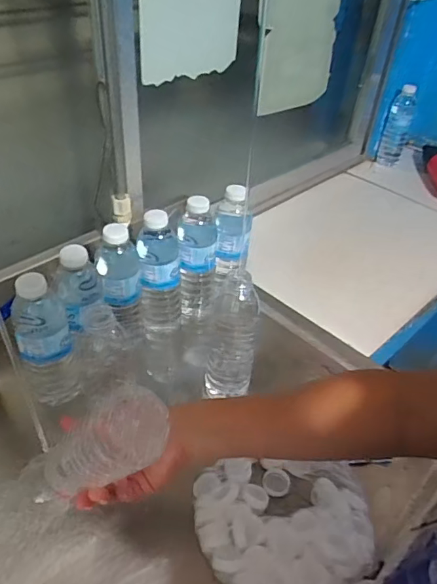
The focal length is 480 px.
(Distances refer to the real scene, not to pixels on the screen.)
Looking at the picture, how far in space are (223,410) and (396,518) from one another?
270 mm

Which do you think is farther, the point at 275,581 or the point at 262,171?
the point at 262,171

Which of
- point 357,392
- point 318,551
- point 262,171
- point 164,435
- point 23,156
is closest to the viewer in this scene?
point 164,435

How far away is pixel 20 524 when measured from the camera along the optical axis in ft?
1.693

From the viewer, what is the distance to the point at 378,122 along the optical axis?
127.8cm

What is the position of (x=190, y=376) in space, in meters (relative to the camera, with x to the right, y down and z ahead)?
(-0.041, 0.127, 0.713)

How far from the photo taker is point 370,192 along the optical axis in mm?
1199

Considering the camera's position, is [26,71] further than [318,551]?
Yes

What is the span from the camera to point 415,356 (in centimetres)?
155.6

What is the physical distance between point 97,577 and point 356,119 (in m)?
1.173

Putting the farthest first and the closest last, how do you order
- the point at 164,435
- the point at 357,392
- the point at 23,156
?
the point at 23,156 → the point at 357,392 → the point at 164,435

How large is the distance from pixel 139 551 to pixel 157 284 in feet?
1.077

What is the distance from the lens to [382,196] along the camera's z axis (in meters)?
1.193

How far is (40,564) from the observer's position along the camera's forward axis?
489 mm

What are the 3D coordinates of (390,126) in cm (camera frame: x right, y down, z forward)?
(45.9, -44.3, 128.5)

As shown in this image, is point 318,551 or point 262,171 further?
point 262,171

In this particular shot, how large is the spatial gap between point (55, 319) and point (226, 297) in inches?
11.49

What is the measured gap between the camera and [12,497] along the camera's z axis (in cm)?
53.9

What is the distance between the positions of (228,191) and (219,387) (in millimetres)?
275

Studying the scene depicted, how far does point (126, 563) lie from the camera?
50.4cm

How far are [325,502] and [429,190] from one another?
1.031 m

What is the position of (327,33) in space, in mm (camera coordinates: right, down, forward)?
(217, -516, 960)

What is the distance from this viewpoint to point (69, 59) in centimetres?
87.1
